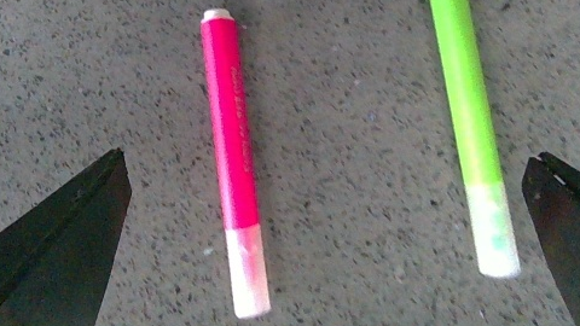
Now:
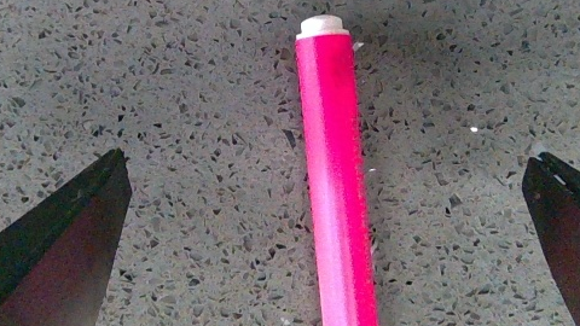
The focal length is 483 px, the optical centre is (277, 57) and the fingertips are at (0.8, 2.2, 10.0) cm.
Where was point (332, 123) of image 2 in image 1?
[224, 98]
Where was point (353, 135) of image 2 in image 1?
[238, 113]
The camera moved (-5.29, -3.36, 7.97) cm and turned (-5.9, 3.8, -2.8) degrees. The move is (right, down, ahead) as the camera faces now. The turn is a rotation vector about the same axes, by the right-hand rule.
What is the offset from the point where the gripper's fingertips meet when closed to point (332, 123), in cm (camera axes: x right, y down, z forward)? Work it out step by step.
In image 1: (224, 98)
Lens distortion: small
Corrected for the turn = (224, 98) rotated by (5.9, -3.8, 2.8) degrees = (191, 45)
Parallax in x = 191 − 332 = -141 px
Pixels from centre = 191 − 277 = -86 px
Depth = (focal length × move right − pixels from centre × move ahead) ÷ parallax = (483 × (-5.29) − (-86) × 7.97) ÷ (-141) = (-2555.07 − (-685.42)) ÷ (-141) = -1869.65 ÷ (-141) = 13.3 cm
Right of the camera = (x − centre x) × depth ÷ focal length = (332 − 277) × 13.3 ÷ 483 = 1.5 cm
Down from the camera = (y − centre y) × depth ÷ focal length = (123 − 57) × 13.3 ÷ 483 = 1.8 cm
From the fingertips = (right, down, depth) − fingertips = (1.5, 1.8, 13.3) − (0.8, 2.2, 10.0) = (0.7, -0.4, 3.3) cm
Between the fingers? no
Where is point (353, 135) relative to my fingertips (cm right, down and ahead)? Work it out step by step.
In image 1: (238, 113)
Lens distortion: small
Corrected for the turn = (238, 113) rotated by (5.9, -3.8, 2.8) degrees = (204, 60)
Parallax in x = 204 − 353 = -149 px
Pixels from centre = 204 − 277 = -73 px
Depth = (focal length × move right − pixels from centre × move ahead) ÷ parallax = (483 × (-5.29) − (-73) × 7.97) ÷ (-149) = (-2555.07 − (-581.81)) ÷ (-149) = -1973.26 ÷ (-149) = 13.2 cm
Right of the camera = (x − centre x) × depth ÷ focal length = (353 − 277) × 13.2 ÷ 483 = 2.1 cm
Down from the camera = (y − centre y) × depth ÷ focal length = (135 − 57) × 13.2 ÷ 483 = 2.1 cm
From the fingertips = (right, down, depth) − fingertips = (2.1, 2.1, 13.2) − (0.8, 2.2, 10.0) = (1.3, -0.1, 3.2) cm
Between the fingers? no
